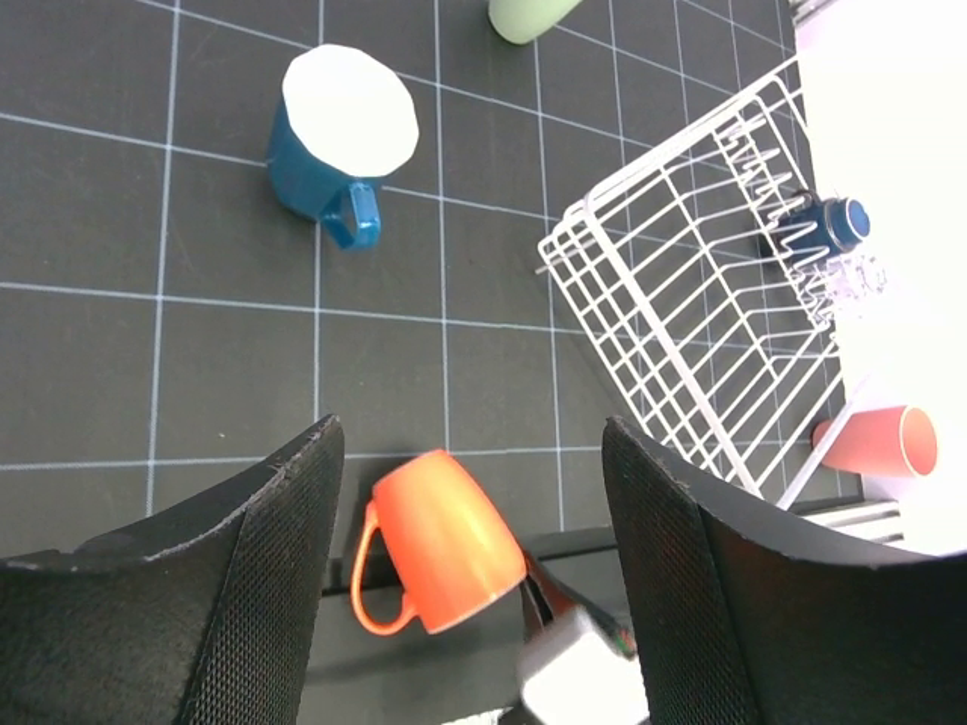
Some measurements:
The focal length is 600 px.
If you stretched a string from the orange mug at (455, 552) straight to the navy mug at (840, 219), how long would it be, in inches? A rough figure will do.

About 21 inches.

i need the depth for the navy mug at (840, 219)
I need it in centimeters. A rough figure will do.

Its depth is about 63 centimeters.

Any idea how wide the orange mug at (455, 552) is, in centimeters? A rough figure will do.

I'd put it at 12 centimeters.

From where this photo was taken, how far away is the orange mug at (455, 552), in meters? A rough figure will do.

Close to 0.39 meters.

